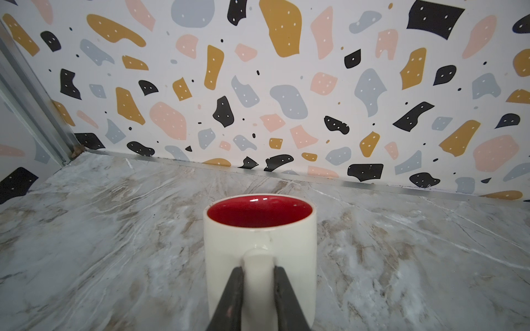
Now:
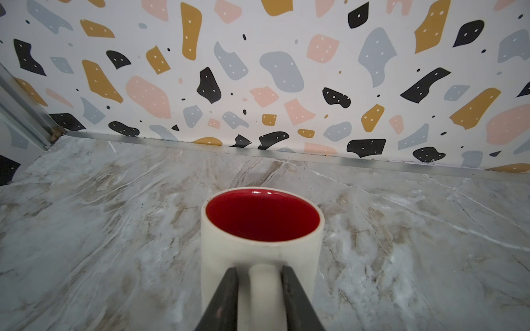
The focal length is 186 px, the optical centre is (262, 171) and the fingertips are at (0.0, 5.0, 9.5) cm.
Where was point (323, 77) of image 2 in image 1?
[324, 107]
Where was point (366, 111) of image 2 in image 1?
[364, 137]
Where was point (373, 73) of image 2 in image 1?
[367, 104]
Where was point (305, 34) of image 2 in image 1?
[309, 72]
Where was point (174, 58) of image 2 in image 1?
[196, 88]
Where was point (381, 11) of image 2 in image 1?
[371, 56]
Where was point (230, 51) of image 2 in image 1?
[245, 83]
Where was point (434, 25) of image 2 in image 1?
[415, 68]
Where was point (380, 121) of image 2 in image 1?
[376, 147]
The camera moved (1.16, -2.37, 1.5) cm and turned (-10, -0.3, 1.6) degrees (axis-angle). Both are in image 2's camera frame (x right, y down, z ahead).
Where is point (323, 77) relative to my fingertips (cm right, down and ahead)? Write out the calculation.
In image 1: (324, 107)
Lens distortion: small, but non-square pixels can throw off triangulation
Depth ≈ 22.8 cm
Right of the camera ≈ 7.6 cm
Down from the camera ≈ -10.9 cm
From the fingertips = (right, down, depth) − fingertips = (7.6, -10.9, 22.8) − (0.0, 5.0, 9.5) = (7.6, -15.9, 13.3) cm
Between the fingers? no
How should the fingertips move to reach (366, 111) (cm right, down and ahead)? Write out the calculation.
In image 1: (364, 137)
Lens distortion: small, but non-square pixels can throw off triangulation
Depth ≈ 25.5 cm
Right of the camera ≈ 14.4 cm
Down from the camera ≈ -7.9 cm
From the fingertips = (right, down, depth) − fingertips = (14.4, -7.9, 25.5) − (0.0, 5.0, 9.5) = (14.4, -12.9, 16.0) cm
Between the fingers? no
